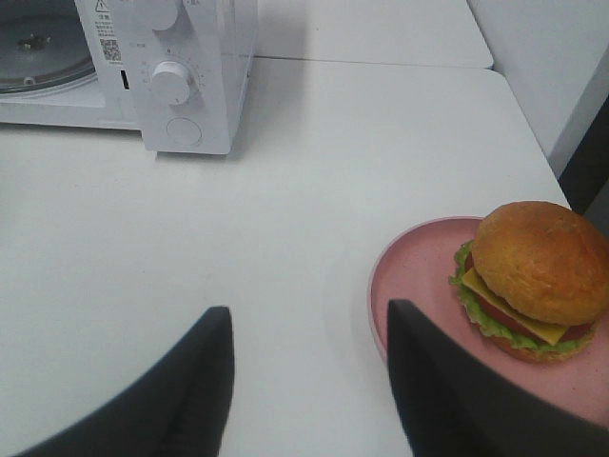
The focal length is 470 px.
What lateral offset do the fingertips have to make up to be aligned with the burger at (538, 276), in cm?
16.8 centimeters right.
How far laterally do the gripper fingers have to travel to be aligned with the round pink plate at (419, 276), in cm?
10.7 centimeters right.
How far must I push the gripper forward so the fingertips line up with the round pink plate at (419, 276), in cm?
27.2 centimeters.
How far must I push the gripper forward so the fingertips line up with the burger at (538, 276), in cm?
19.5 centimeters.
